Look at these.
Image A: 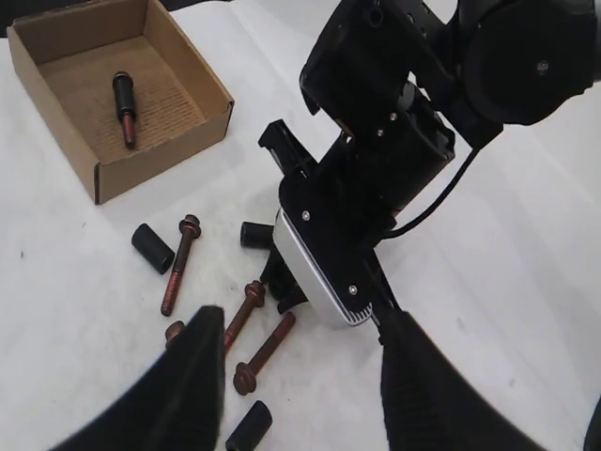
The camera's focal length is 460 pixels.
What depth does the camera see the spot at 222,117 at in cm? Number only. 38.6
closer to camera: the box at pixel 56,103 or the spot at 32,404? spot at 32,404
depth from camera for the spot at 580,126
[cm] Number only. 56.1
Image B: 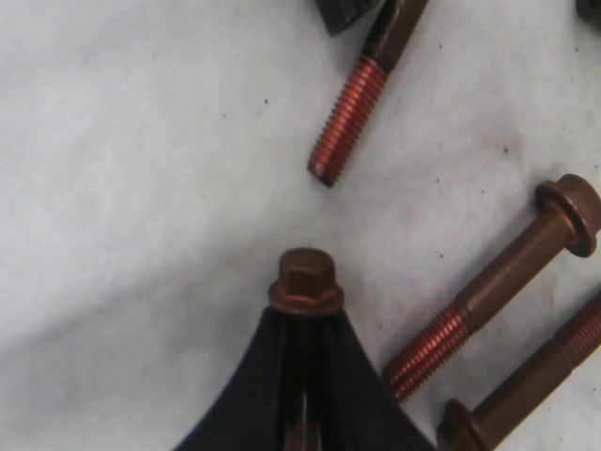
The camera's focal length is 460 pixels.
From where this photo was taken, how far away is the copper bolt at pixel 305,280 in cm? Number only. 10.3
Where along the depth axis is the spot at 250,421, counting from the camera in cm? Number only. 7.6
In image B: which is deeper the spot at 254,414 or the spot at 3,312 spot at 3,312
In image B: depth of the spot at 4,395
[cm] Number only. 11.9
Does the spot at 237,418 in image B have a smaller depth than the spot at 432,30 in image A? Yes.
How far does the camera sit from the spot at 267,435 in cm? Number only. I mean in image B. 7.3
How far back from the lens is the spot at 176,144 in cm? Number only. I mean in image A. 36.2
